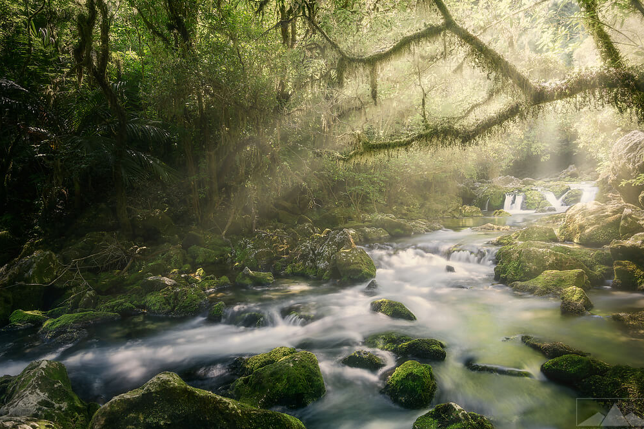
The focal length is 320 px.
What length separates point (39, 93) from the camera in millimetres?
9298

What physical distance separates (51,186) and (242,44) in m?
7.08

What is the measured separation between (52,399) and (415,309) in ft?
21.5

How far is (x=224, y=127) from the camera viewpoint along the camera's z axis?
376 inches

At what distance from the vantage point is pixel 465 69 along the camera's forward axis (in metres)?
8.69

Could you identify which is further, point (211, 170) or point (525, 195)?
point (525, 195)

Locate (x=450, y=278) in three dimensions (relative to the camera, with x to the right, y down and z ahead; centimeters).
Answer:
(381, 190, 961)

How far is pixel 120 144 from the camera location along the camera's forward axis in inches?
347

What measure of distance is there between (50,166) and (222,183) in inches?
193

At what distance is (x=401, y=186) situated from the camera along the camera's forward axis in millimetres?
19981

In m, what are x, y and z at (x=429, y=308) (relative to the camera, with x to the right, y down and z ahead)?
(2.56, 2.23, 7.71)

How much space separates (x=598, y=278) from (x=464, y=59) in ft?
20.1

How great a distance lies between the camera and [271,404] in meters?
4.12

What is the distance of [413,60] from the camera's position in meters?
6.77

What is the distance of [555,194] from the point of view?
20.8 m

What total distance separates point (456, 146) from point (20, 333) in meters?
9.69

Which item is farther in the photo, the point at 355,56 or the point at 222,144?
the point at 222,144

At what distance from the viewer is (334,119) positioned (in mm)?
10581

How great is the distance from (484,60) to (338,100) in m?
5.11

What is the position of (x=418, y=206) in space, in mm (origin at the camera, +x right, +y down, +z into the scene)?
(6092, -481, 20576)

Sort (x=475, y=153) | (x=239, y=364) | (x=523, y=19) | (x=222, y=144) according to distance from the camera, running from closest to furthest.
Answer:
(x=239, y=364) < (x=523, y=19) < (x=222, y=144) < (x=475, y=153)

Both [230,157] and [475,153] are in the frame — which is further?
[475,153]

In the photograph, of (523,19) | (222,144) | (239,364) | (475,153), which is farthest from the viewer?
(475,153)
